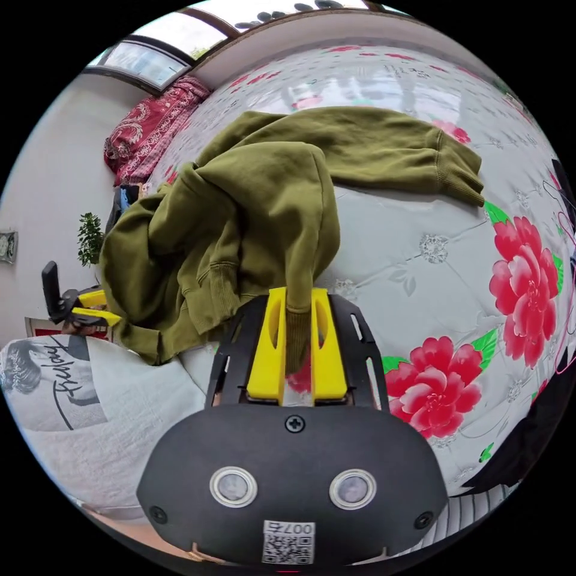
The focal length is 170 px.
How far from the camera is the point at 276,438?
41mm

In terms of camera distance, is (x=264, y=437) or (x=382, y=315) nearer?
(x=264, y=437)

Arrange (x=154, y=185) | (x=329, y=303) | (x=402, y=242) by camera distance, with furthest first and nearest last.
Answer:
(x=154, y=185) → (x=402, y=242) → (x=329, y=303)

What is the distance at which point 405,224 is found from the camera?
0.125 meters

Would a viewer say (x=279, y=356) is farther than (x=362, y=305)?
No

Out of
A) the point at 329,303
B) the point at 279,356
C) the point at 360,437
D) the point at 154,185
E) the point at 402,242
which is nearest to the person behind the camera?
the point at 360,437

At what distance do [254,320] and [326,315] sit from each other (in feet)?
0.132

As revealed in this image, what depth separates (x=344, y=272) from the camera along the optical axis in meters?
0.148

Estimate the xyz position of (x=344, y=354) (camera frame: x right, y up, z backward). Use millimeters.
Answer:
(25, -27, -72)

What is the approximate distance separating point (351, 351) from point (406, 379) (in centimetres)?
9.5

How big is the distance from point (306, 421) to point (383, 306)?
0.116m

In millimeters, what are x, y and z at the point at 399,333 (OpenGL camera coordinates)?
(92, -33, -120)

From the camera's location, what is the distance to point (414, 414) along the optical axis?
0.103 metres

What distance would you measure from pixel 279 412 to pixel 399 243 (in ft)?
0.504

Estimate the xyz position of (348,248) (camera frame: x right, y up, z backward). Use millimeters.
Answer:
(56, 43, -148)

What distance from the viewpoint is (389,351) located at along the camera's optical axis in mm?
123

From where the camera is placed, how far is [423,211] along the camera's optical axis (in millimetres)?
117

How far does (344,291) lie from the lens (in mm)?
147

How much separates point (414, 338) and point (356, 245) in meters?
0.098

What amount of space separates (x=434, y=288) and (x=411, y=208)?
79 mm

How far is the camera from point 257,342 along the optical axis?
0.258 feet

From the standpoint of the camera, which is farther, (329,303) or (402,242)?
(402,242)

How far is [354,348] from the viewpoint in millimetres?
74
